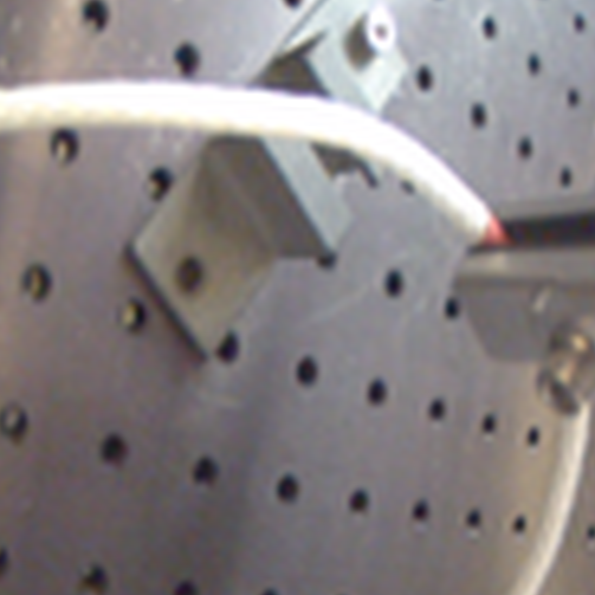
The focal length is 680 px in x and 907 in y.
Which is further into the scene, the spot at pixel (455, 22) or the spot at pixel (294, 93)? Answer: spot at pixel (455, 22)
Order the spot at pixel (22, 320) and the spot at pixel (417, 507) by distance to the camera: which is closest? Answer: spot at pixel (22, 320)
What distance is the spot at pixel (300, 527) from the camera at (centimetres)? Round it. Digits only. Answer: 18
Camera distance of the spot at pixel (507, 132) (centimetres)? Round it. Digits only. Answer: 22
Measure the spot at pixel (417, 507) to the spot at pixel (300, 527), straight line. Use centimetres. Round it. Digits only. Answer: 5
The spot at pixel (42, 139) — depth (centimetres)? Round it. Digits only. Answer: 14
